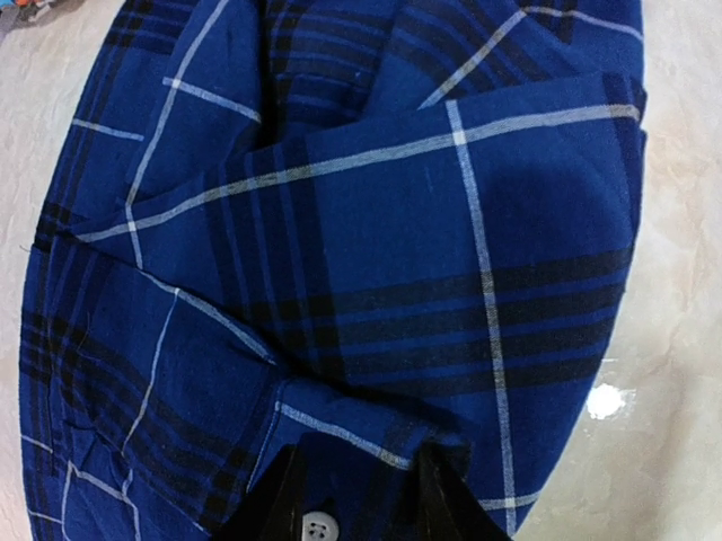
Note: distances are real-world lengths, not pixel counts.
spatial distance the point at <448, 406> to the point at <677, 396>: 9.6 cm
camera range gap the point at <64, 224> over the point at <606, 411>: 4.2 cm
camera-to-point at <568, 68> distance: 10.4 cm
depth reading for the point at <448, 406>: 9.9 cm
the point at <70, 360> distance from lens: 12.2 cm
